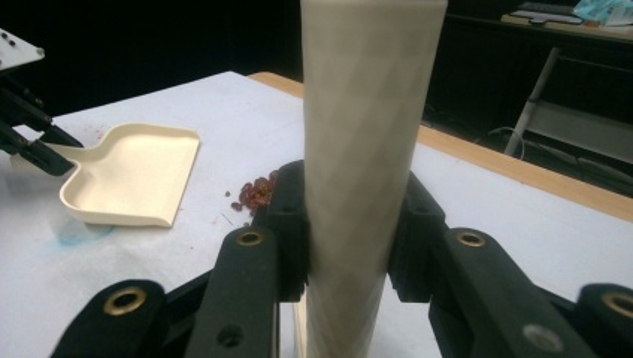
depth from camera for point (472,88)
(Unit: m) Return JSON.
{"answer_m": 1.711}
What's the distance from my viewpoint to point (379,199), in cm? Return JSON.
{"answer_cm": 7.0}
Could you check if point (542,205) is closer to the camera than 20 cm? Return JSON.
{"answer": false}
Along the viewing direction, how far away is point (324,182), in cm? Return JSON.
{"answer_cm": 7.1}
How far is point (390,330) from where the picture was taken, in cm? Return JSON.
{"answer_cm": 24.3}
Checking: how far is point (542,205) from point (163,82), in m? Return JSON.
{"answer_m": 1.300}
